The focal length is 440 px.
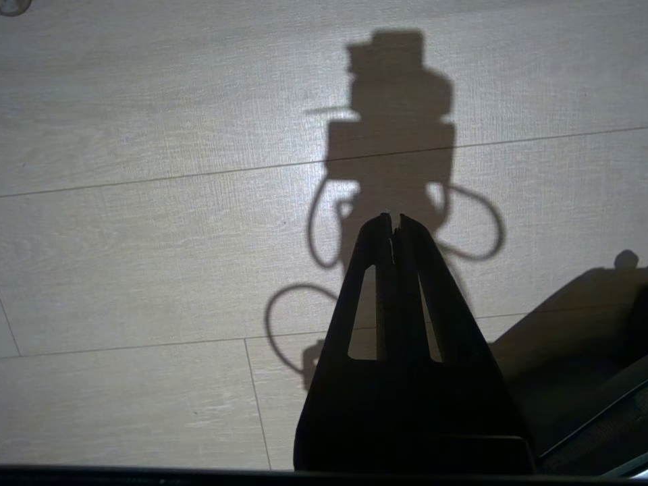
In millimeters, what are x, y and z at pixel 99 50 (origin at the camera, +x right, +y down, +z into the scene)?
(-226, -194, 460)

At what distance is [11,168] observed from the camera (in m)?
0.51

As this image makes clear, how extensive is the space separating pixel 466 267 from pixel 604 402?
0.20m

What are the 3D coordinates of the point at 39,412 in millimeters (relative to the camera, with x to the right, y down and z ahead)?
(-376, 225, 601)

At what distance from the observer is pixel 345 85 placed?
1.462 feet

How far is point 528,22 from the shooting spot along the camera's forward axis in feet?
1.35

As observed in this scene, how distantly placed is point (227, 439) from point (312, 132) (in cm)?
40.8

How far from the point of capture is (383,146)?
0.46 meters

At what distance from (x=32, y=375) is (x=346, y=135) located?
1.657 ft

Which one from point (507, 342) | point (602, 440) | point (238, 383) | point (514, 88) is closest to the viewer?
point (602, 440)

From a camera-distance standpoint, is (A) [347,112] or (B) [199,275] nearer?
(A) [347,112]

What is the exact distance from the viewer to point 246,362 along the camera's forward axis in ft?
1.78

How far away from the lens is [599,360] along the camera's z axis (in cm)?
48.1

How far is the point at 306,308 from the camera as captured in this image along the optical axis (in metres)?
0.52

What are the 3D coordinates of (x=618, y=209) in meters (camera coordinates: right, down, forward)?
(0.318, -0.036, 0.451)

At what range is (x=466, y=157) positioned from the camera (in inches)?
17.82

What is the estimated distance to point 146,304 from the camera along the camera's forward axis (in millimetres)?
536

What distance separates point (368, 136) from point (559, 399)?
0.33 m

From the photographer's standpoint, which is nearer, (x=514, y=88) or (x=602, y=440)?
(x=602, y=440)

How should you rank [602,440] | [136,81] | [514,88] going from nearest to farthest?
[602,440]
[514,88]
[136,81]

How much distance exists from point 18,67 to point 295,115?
0.950ft

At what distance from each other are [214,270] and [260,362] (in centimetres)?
12.7

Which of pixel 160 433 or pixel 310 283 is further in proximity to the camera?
pixel 160 433
